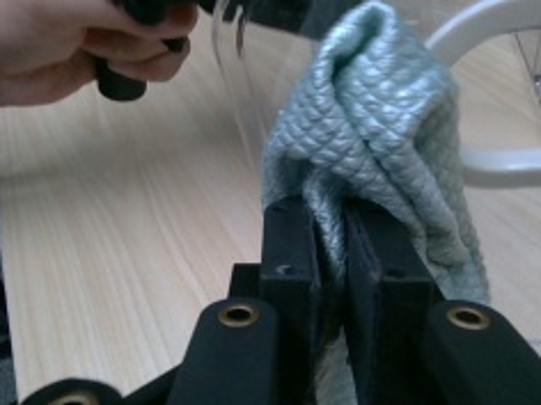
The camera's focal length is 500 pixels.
Looking at this photo, what's the depth of the cloth near x=374, y=117? 8.4 cm.
Work out how far the cloth near x=374, y=117 is from the point at x=234, y=305. 3.9 cm.
Is distance camera to the point at x=81, y=140 smaller than 20 cm? (yes/no) No.
What's the as-the-crow-flies distance from the point at x=292, y=344 to the point at x=81, y=140? 27.7 cm.
In this picture, how far from the camera is the point at x=267, y=319? 6.7 cm.
the depth at the point at x=83, y=81? 23.1 cm.
Quick one: the point at x=278, y=17 or the point at x=292, y=344, which is farther out from the camera? The point at x=278, y=17.
